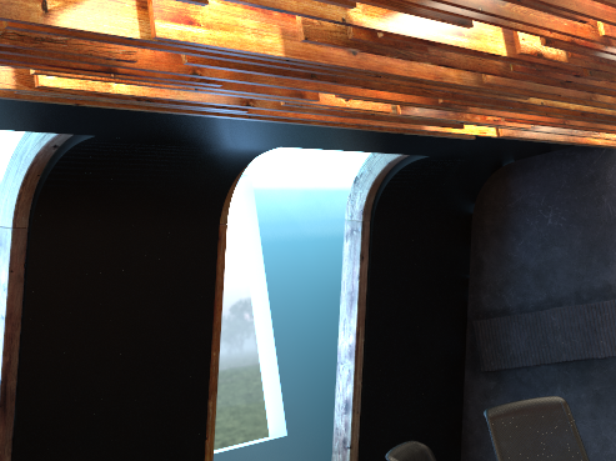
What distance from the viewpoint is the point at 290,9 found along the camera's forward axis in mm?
3832

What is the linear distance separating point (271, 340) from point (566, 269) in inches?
102

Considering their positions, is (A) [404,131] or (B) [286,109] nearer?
(B) [286,109]

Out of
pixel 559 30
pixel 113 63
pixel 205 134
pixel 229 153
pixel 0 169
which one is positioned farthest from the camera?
pixel 0 169

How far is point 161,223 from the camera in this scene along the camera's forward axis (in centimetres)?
714

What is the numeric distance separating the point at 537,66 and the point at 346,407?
4.30 meters

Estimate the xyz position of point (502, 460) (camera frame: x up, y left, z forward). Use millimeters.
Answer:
(-1362, -1171, 6814)

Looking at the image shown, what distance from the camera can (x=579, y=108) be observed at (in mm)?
6827

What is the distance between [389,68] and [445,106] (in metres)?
1.06

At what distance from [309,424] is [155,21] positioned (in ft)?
20.8

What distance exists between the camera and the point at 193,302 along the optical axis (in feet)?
24.4

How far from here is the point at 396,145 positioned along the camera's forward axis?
7.80 metres

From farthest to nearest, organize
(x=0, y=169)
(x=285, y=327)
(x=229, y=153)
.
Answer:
1. (x=285, y=327)
2. (x=0, y=169)
3. (x=229, y=153)

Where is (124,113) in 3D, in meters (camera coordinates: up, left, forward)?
(0.60, 0.93, 5.56)

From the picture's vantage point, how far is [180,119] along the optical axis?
5.90 metres

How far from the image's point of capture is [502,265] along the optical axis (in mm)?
9913

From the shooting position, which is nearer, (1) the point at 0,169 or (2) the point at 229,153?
(2) the point at 229,153

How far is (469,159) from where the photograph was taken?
913 cm

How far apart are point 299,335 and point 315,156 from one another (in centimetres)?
173

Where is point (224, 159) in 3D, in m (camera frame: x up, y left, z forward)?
(0.47, 0.55, 7.15)

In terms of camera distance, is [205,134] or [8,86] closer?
[8,86]

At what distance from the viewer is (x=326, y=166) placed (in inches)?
416

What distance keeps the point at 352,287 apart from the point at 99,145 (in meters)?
3.23
